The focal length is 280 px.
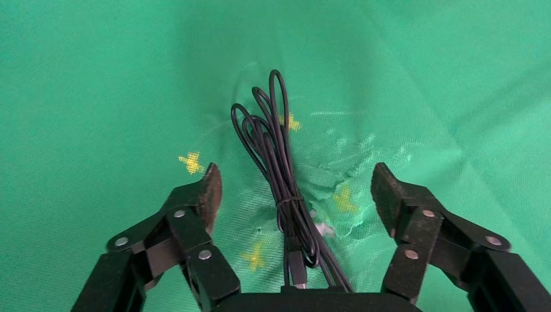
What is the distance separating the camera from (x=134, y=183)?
0.162 m

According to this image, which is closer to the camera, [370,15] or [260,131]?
[260,131]

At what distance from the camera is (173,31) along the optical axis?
18.6 centimetres

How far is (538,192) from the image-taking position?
0.192 m

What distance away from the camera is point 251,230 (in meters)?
0.165

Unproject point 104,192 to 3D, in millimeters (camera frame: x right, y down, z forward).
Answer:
(-98, 19, 159)

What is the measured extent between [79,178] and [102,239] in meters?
0.037

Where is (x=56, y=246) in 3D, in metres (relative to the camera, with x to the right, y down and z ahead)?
(-0.119, 0.047, 0.150)

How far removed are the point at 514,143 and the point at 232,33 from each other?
211mm

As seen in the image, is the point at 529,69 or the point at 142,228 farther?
the point at 529,69

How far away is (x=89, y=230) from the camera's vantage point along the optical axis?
0.154 meters

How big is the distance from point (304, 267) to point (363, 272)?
0.045m

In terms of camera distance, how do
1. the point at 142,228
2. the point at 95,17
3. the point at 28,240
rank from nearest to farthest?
the point at 142,228 < the point at 28,240 < the point at 95,17

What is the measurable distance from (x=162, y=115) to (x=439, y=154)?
7.13 inches

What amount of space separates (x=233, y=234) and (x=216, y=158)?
46mm

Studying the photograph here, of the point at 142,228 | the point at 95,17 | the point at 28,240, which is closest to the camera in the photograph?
the point at 142,228

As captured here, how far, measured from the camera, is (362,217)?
0.569ft

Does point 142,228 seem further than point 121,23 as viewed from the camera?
No

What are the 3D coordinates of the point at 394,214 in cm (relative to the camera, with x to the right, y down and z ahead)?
(5.1, 2.4, 12.3)

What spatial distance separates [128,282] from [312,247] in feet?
0.318

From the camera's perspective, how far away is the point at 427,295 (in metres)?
0.169

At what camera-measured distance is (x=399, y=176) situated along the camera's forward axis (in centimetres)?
18.2

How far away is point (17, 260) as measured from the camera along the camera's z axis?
0.147m
